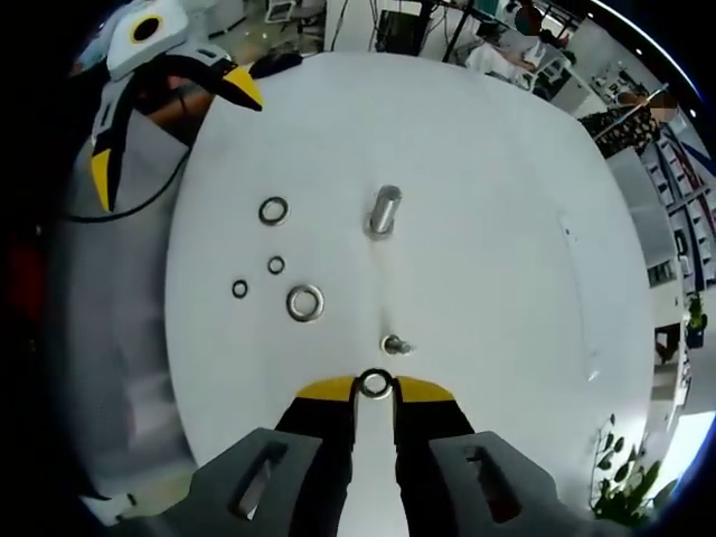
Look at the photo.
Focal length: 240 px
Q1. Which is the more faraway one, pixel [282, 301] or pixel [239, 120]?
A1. pixel [239, 120]

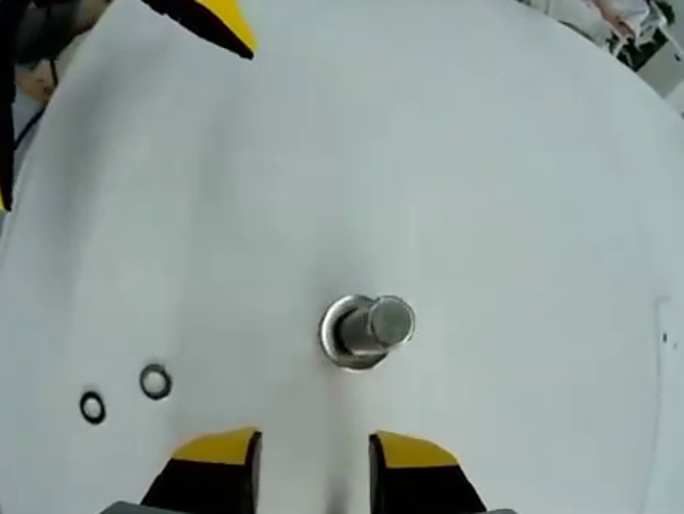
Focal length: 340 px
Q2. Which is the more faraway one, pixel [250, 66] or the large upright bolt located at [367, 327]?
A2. pixel [250, 66]

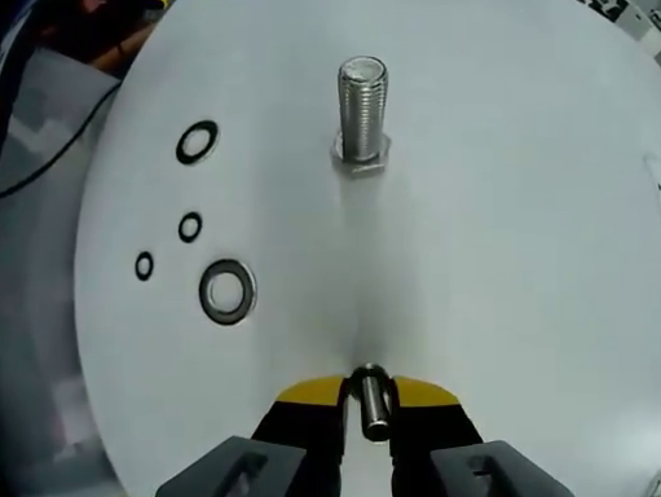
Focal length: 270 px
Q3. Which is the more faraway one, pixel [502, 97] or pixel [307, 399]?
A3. pixel [502, 97]

